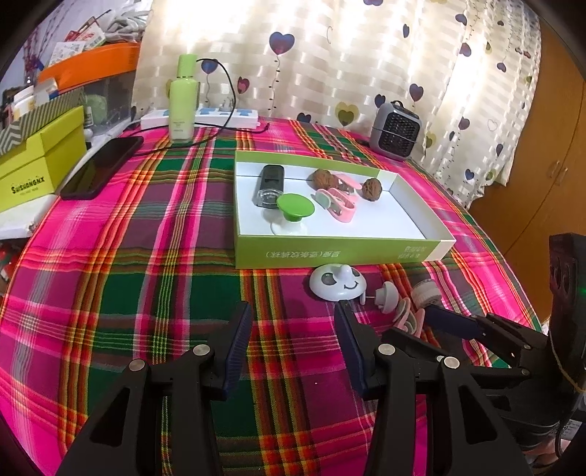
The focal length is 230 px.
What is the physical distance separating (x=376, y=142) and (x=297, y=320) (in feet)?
1.537

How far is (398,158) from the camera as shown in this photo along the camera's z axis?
0.478 metres

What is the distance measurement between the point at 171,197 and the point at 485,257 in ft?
1.537

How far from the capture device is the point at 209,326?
5.26 inches

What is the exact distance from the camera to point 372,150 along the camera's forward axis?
1.587 ft

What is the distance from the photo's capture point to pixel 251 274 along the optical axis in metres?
0.169

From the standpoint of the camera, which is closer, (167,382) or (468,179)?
(167,382)

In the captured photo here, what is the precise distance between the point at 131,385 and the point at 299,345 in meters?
0.107

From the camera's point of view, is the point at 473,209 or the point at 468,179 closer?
the point at 468,179

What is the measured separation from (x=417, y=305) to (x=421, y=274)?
5.6 cm

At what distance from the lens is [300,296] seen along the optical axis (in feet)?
0.544

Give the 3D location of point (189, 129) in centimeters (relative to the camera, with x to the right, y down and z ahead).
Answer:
(-16.9, -19.6, 30.4)

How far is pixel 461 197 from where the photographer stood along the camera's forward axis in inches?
31.65

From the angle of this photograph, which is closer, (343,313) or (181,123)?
(343,313)

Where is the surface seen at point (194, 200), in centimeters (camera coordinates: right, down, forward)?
(-10.3, -5.1, 21.8)

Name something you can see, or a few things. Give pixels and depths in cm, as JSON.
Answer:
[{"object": "panda-faced hook", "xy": [337, 282], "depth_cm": 15.7}]

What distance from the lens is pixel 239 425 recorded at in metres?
0.095

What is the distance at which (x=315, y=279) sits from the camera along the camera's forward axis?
16.2cm
